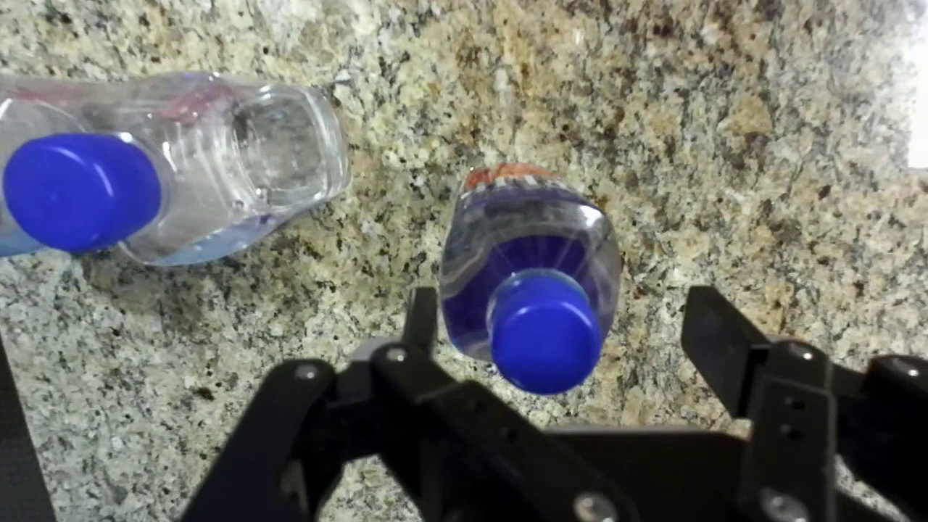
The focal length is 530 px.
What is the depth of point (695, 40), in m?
0.28
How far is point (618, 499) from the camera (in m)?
0.07
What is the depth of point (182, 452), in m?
0.36
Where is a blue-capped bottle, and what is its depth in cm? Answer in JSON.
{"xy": [543, 341], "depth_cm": 14.0}
